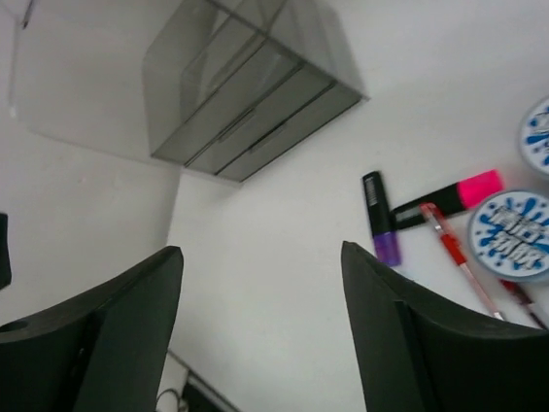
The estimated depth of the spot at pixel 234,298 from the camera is 576 mm.
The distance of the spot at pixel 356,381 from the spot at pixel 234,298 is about 231 mm.
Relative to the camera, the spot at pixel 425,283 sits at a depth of 368 mm.
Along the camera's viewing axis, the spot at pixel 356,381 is 403 mm out.
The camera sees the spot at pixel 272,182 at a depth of 560 mm.
